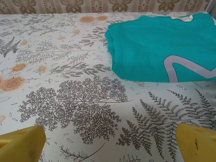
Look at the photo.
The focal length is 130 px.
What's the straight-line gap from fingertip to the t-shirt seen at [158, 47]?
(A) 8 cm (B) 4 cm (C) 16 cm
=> C
